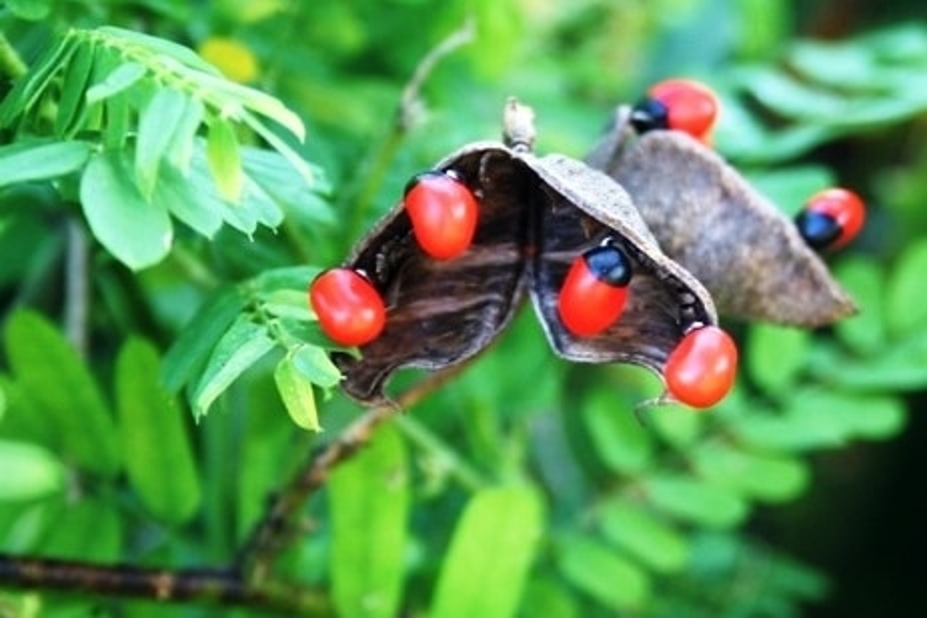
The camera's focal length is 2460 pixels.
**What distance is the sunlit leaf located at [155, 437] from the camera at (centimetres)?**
~21.7 cm.

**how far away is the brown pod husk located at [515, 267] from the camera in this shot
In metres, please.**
~0.181 m.

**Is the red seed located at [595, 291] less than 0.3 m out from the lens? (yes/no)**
Yes.

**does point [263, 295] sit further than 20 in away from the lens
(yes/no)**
No.

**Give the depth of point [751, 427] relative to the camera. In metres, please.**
~0.263 m.

